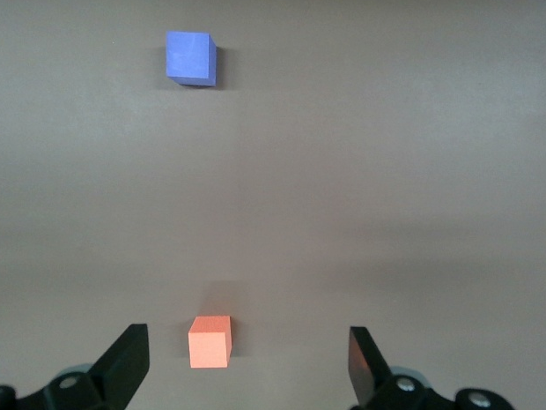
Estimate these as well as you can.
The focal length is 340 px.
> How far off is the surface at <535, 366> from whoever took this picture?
About 62.3cm from the camera.
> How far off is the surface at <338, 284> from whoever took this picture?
About 59.5cm from the camera.
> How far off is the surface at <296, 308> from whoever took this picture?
About 60.2cm from the camera.
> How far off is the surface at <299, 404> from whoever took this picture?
About 63.6cm from the camera.
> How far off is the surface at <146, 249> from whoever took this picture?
About 58.2cm from the camera.
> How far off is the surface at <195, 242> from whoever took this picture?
About 58.1cm from the camera.
